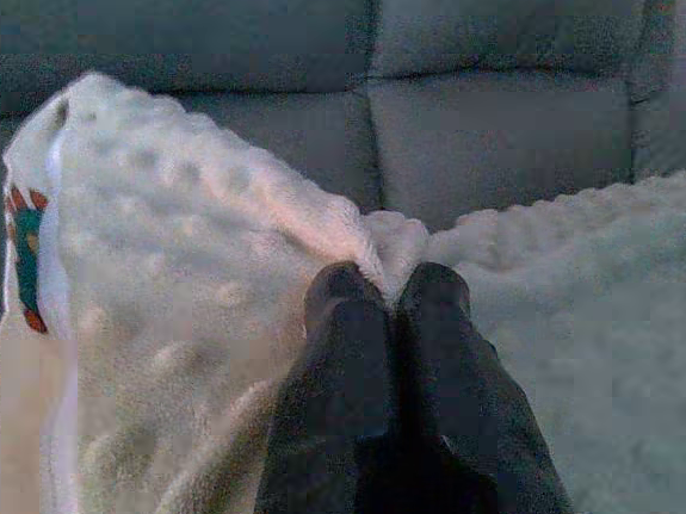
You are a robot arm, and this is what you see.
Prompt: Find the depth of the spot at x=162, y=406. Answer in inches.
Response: about 3.4 in

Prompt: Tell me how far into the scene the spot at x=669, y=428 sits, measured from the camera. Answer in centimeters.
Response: about 9.5 cm

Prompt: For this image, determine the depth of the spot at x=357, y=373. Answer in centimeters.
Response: about 6.4 cm

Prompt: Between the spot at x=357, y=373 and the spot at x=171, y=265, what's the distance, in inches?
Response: about 2.5 in

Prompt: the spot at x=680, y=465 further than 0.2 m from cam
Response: no

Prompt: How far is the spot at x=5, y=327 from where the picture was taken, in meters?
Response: about 0.151 m

